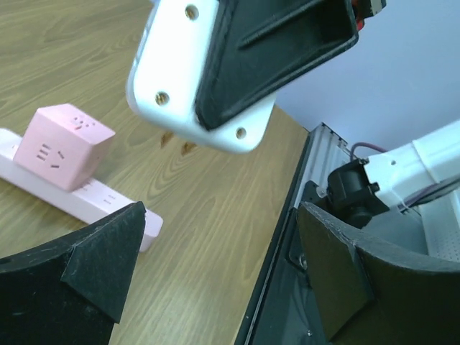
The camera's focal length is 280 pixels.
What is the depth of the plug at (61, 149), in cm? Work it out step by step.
Actual size: about 7.4 cm
Edges: (45, 179), (83, 112)
Apparent size = sqrt((83 - 45)^2 + (179 - 112)^2) = 77 px
Depth = focal length * actual size / apparent size = 280 * 7.4 / 77 = 26.9 cm
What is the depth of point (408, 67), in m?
0.592
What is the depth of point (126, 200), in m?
0.320
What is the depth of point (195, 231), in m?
0.380
